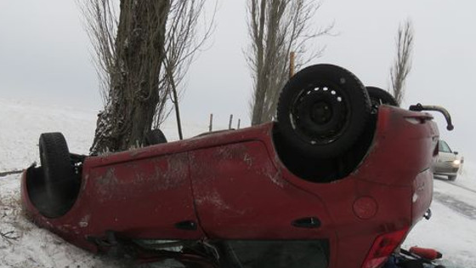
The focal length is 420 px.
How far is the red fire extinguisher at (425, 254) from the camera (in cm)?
367.8
